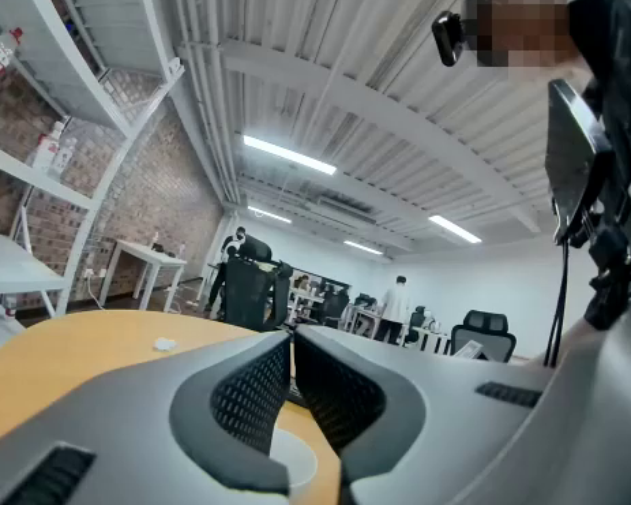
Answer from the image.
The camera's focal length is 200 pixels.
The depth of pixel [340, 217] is four hundred five centimetres.
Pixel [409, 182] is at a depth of two hundred ninety-three centimetres.
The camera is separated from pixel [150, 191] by one hundred seventy-seven centimetres.
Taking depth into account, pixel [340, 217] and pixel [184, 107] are three hundred nineteen centimetres apart.
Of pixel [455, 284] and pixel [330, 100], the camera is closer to pixel [330, 100].
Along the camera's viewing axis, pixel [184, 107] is one hundred sixty-three centimetres out.
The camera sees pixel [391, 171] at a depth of two hundred eighty centimetres.
